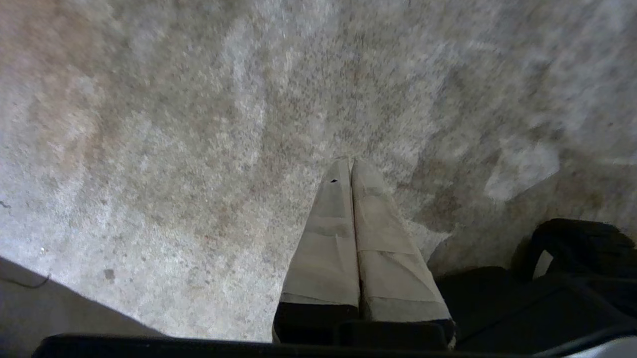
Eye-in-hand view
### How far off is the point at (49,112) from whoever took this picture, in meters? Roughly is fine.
That's 0.45 m.

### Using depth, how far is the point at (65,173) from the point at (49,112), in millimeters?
Roughly 92 mm in a straight line.

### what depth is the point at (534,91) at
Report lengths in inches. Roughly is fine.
16 in.

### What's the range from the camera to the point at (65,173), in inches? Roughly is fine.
I'd say 19 in.

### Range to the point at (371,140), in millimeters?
Approximately 443 mm.

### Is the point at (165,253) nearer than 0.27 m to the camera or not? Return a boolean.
false

